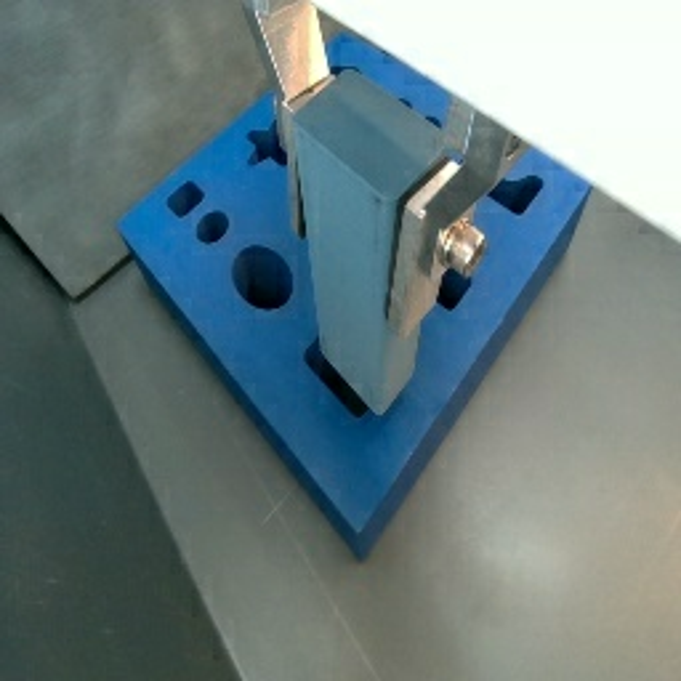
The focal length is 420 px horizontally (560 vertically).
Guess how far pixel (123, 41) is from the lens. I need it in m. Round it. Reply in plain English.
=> Pixel (123, 41) has a depth from the camera of 0.32 meters.
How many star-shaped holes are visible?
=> One
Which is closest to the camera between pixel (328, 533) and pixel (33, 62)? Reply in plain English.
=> Comparing pixel (328, 533) and pixel (33, 62), the smaller distance from the camera belongs to pixel (328, 533).
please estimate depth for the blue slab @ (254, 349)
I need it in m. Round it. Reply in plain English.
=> The distance from the camera to the blue slab @ (254, 349) is 0.23 meters.
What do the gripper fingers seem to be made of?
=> Metal
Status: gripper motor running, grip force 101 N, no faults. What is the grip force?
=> 101 N
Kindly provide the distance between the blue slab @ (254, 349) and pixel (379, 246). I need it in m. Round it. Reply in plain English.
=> distance from the blue slab @ (254, 349) to pixel (379, 246) is roughly 0.12 meters
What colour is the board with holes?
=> Blue
